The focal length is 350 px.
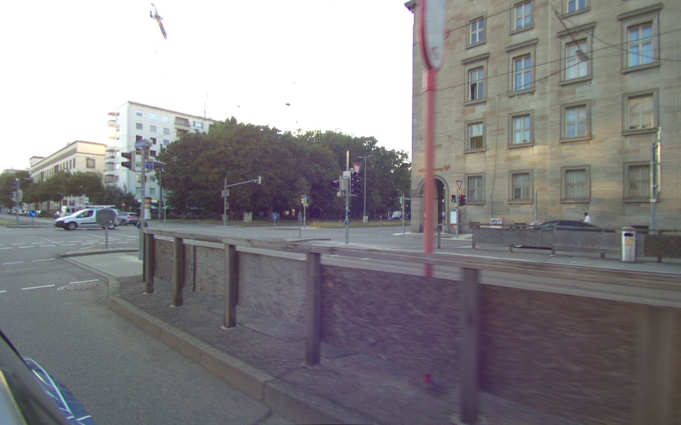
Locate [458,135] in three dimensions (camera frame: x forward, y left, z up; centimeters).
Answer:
(2919, -1017, 611)

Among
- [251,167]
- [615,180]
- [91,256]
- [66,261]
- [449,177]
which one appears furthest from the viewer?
[251,167]

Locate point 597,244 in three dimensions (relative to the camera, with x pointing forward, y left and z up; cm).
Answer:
(1178, -875, -108)

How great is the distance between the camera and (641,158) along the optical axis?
2139 cm

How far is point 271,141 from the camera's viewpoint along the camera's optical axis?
57.7 meters

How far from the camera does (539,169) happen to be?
82.5 feet

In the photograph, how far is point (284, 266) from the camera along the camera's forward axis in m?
10.1

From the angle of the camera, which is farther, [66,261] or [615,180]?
[615,180]

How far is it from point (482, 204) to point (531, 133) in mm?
8768

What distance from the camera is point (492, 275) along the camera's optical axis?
9.07m

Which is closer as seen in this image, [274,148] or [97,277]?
[97,277]

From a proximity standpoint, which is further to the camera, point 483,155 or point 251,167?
point 251,167

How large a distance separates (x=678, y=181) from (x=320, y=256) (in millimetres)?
21823

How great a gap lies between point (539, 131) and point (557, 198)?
15.7 feet

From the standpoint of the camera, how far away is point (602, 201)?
74.4ft

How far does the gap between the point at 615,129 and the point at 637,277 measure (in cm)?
1840

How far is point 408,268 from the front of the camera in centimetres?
1014

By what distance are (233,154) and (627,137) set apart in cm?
4769

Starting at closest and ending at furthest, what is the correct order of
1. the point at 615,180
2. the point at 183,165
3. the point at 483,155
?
the point at 615,180
the point at 483,155
the point at 183,165

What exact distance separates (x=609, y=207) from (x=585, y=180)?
216 cm

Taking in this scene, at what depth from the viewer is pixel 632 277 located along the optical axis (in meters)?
8.59

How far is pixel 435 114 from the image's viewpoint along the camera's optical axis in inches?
103

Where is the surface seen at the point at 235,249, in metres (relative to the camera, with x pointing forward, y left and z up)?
(14.93, 4.20, -1.57)
